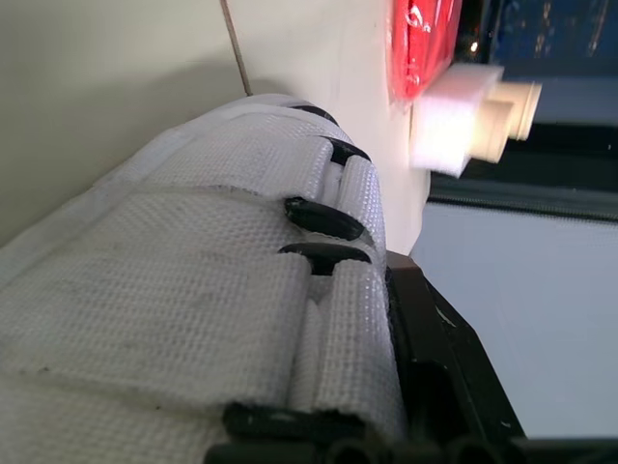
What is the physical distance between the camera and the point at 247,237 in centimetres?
6.6

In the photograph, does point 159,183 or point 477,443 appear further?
point 159,183

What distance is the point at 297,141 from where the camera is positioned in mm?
85

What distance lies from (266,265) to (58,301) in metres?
0.034

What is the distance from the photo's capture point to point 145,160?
8.0 cm

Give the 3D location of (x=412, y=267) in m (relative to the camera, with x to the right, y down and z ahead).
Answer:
(0.021, 0.007, 0.076)

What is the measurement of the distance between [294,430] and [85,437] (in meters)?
0.031

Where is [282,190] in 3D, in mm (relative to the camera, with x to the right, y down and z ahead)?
(-5, -8, 70)

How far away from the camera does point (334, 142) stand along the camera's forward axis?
0.085 m

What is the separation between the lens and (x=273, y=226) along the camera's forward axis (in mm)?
68

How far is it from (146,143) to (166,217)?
0.029 metres

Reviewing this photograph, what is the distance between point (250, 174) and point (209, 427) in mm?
44

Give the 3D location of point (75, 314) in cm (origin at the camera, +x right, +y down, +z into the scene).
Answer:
(-3.7, 1.3, 5.9)

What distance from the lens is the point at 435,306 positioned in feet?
0.218

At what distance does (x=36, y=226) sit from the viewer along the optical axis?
0.224 ft

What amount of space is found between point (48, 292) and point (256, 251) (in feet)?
0.113

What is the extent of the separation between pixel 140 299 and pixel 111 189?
2.8 cm

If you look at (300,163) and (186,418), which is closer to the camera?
(186,418)

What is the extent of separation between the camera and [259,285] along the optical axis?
0.061 m

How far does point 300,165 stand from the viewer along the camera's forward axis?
0.076 metres

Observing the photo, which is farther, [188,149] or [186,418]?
[188,149]
